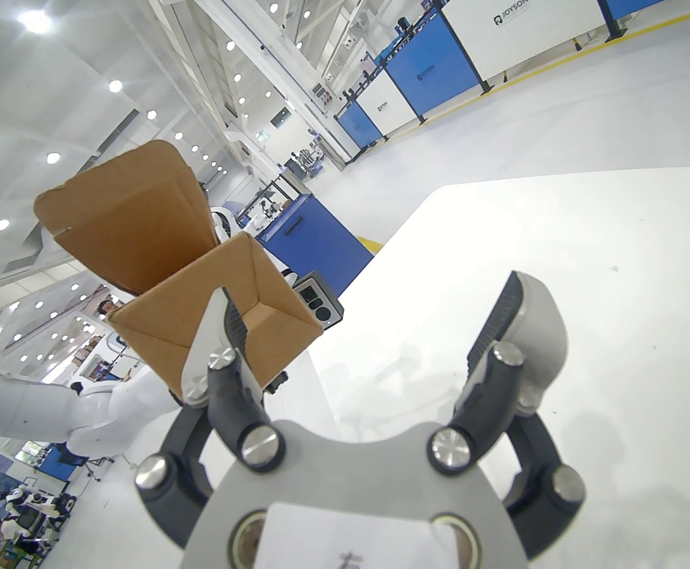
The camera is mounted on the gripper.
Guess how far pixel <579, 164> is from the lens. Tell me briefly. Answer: Somewhere near 1.36 meters.
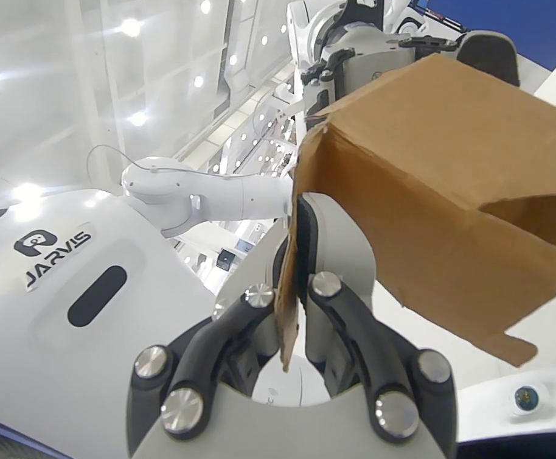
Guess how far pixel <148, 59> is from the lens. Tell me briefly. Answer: Somewhere near 4.40 meters.
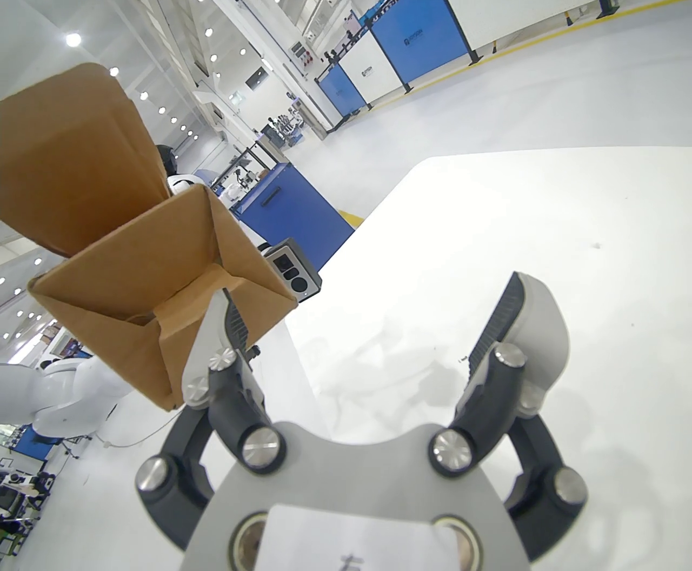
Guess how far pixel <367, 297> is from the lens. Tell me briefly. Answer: Somewhere near 0.51 meters.
